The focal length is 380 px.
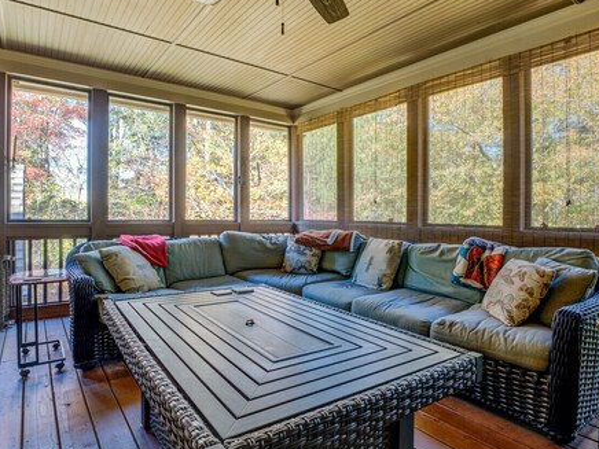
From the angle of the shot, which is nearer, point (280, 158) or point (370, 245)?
point (370, 245)

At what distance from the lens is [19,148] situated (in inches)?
154

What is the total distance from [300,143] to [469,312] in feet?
12.4

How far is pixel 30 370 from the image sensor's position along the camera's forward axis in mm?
2822

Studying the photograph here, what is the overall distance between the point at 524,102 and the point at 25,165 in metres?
4.77

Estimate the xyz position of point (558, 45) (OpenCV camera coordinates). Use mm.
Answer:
(2027, -1397, 2875)

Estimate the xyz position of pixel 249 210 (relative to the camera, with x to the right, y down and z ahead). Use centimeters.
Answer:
(-70, -20, 536)

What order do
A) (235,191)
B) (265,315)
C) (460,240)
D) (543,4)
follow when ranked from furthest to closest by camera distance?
1. (235,191)
2. (460,240)
3. (543,4)
4. (265,315)

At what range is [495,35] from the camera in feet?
10.6

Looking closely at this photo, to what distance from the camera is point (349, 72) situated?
4.29m

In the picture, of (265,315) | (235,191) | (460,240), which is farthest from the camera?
(235,191)

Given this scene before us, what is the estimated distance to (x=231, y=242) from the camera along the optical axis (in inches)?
169

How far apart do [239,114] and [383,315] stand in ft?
11.9

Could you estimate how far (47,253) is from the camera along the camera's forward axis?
4.12 m

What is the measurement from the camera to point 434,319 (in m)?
2.47

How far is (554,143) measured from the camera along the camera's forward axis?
2916 millimetres

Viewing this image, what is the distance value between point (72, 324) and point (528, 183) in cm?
373

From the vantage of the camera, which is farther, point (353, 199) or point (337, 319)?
point (353, 199)

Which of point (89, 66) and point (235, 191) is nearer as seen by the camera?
point (89, 66)

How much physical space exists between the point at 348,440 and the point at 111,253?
2.85 meters

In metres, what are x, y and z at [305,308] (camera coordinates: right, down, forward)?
(0.04, 0.48, 2.19)

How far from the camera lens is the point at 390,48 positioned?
3.65 metres

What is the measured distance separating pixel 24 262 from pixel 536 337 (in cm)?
459
